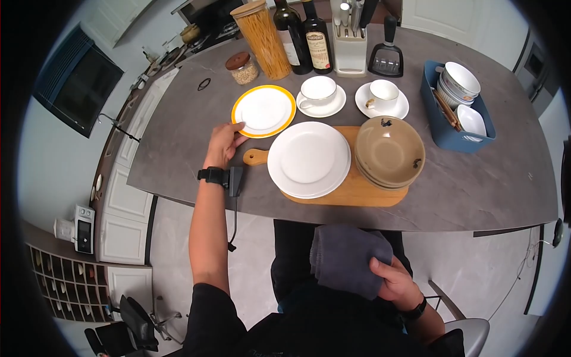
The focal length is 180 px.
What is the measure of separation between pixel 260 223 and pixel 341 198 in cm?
99.7

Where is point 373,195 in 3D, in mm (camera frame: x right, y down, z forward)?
(154, 30, 348)

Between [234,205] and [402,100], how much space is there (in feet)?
1.663

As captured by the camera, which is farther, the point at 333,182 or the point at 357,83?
the point at 357,83

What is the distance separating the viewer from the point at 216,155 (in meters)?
0.369

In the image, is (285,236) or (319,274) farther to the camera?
(285,236)

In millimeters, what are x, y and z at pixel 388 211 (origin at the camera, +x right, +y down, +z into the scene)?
(189, 64, 345)

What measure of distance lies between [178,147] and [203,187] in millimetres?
358

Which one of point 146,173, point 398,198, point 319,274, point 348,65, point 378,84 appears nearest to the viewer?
point 319,274

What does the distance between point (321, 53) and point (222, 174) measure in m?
0.417

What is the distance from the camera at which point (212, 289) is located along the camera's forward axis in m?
0.276

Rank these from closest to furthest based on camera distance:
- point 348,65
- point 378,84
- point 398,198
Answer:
point 398,198, point 378,84, point 348,65

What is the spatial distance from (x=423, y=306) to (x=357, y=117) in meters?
0.479

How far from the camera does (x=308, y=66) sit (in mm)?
498

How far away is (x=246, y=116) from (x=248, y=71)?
0.194 metres

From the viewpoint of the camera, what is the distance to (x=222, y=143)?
386mm

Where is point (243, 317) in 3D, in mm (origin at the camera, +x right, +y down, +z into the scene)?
(-446, 1125, 1163)

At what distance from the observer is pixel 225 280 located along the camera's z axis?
0.325 meters

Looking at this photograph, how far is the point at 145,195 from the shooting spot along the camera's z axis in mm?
1495

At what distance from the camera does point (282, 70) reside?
1.700 ft

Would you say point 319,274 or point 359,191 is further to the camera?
point 359,191

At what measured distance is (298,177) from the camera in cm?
37.9

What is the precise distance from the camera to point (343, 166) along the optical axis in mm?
361
